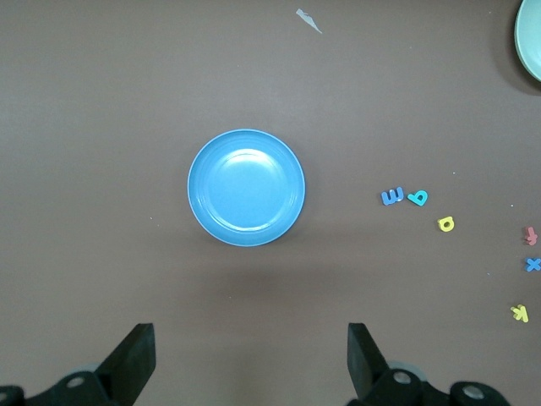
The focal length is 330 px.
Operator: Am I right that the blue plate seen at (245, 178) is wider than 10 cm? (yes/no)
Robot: yes
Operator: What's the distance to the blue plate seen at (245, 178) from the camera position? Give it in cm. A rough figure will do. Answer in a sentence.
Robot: The estimated depth of the blue plate seen at (245, 178) from the camera is 56 cm.
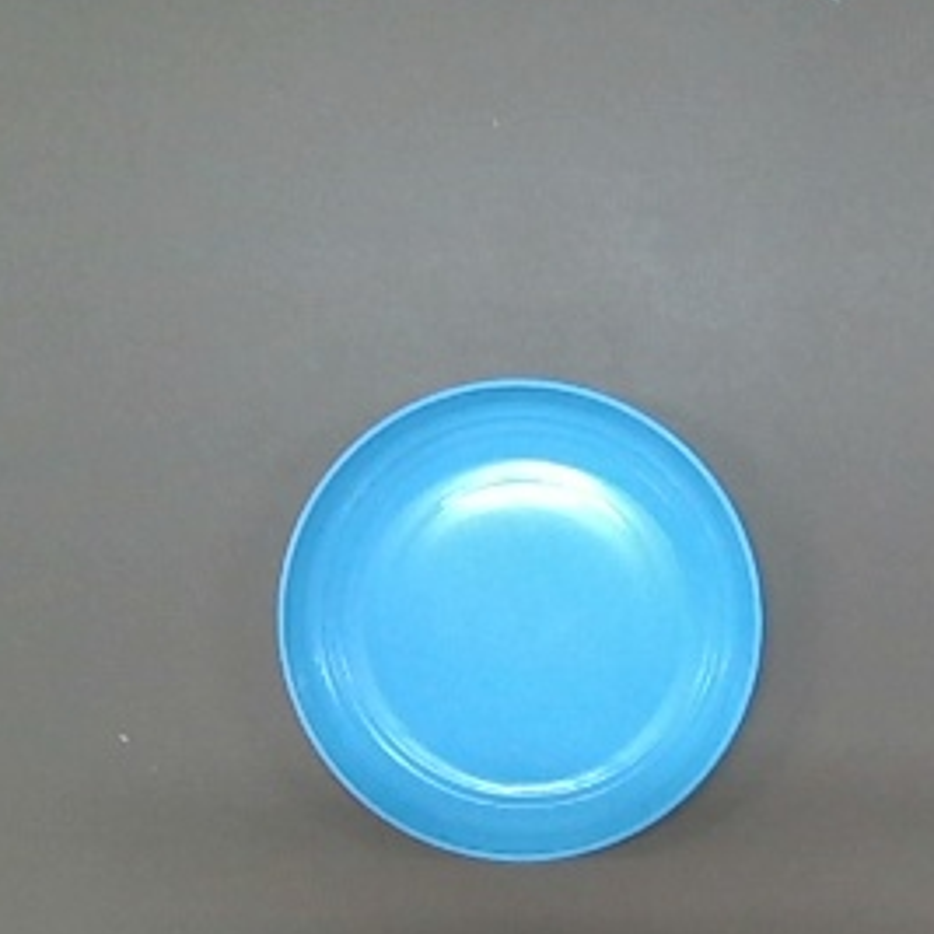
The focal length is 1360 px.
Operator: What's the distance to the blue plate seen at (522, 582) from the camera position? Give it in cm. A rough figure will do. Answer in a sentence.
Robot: The estimated depth of the blue plate seen at (522, 582) from the camera is 57 cm.
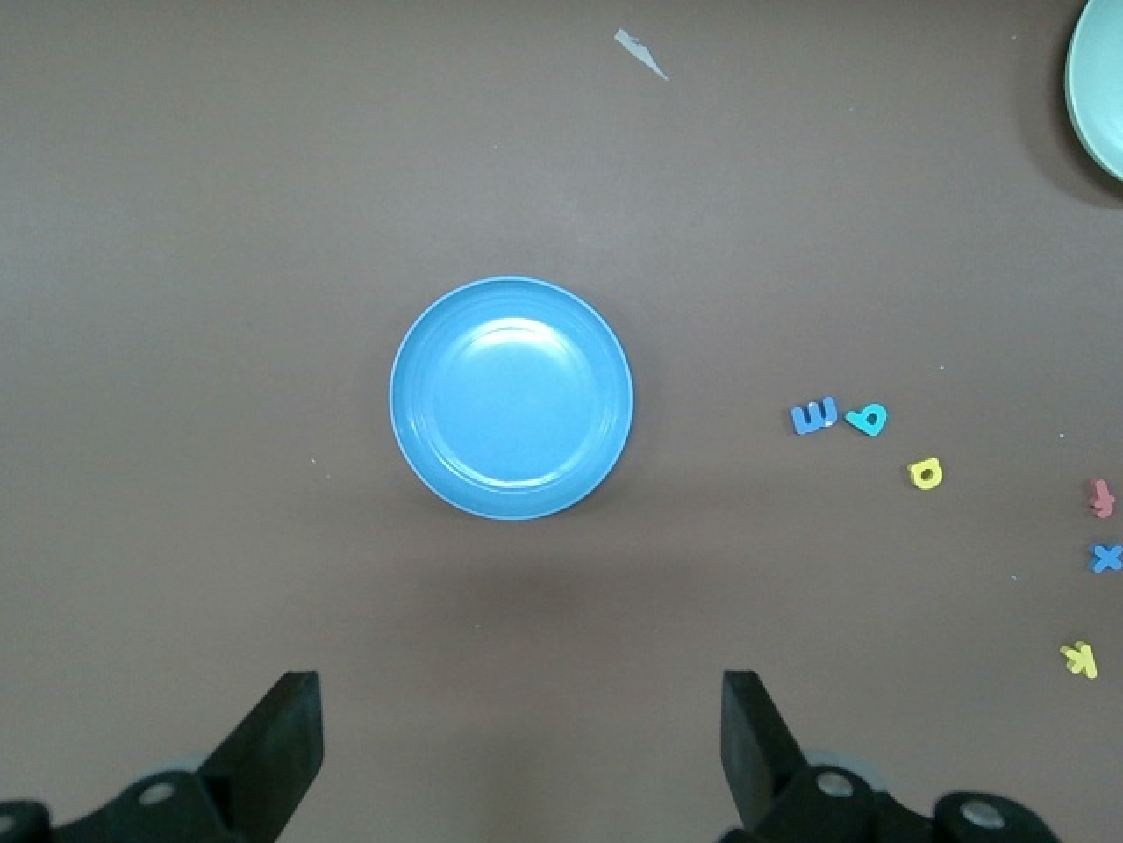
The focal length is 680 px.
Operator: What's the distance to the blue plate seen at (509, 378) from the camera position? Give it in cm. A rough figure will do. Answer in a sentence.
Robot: The estimated depth of the blue plate seen at (509, 378) from the camera is 56 cm.
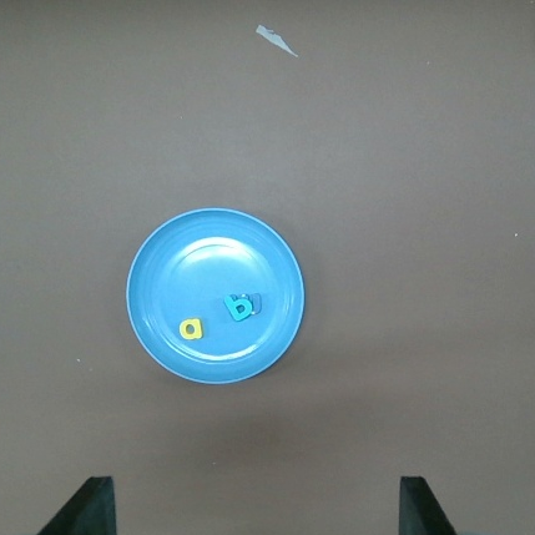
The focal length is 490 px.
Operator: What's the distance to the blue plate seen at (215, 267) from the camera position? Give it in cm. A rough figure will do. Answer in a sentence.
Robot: The estimated depth of the blue plate seen at (215, 267) from the camera is 55 cm.
